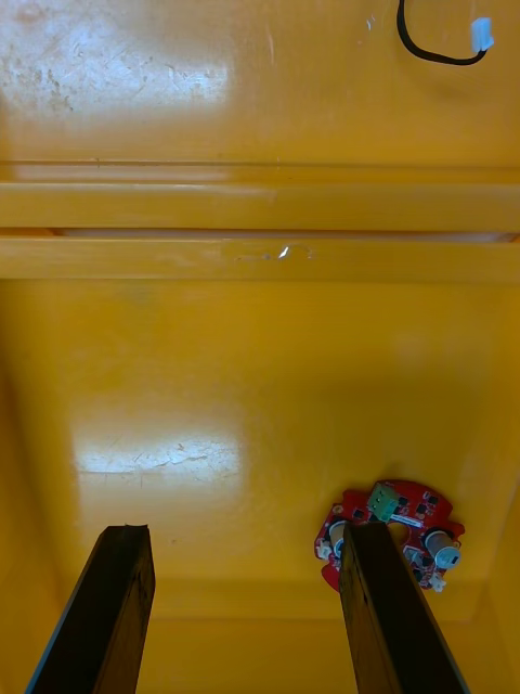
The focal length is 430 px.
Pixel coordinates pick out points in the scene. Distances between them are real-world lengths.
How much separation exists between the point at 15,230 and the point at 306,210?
99 millimetres

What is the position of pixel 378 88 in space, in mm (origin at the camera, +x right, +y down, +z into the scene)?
(56, -107, 181)

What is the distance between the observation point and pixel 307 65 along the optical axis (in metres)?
0.179

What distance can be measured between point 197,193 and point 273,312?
94 millimetres

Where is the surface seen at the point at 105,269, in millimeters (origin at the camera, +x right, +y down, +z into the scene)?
(-50, -23, 147)

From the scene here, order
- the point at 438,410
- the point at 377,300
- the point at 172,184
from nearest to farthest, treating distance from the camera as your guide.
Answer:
the point at 172,184 → the point at 377,300 → the point at 438,410

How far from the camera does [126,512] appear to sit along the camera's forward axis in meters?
0.271

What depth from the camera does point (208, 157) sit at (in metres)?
0.193

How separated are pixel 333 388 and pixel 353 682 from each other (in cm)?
21.3

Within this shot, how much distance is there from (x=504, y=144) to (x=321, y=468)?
0.631ft

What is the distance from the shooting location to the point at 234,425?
0.245 m

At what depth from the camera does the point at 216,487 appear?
262 mm

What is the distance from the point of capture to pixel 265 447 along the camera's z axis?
0.820 ft

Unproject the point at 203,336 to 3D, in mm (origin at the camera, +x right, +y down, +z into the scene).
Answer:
(-24, 0, 225)

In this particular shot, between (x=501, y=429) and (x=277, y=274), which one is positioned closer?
(x=277, y=274)

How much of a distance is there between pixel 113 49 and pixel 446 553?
0.315m

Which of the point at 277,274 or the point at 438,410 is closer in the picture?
the point at 277,274

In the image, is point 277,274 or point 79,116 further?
point 79,116

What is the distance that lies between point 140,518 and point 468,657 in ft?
0.821

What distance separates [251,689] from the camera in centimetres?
28.4

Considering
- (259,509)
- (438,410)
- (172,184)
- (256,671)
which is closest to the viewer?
(172,184)

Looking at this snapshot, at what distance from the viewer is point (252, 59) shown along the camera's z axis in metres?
0.178

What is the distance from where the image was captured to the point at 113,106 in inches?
7.30
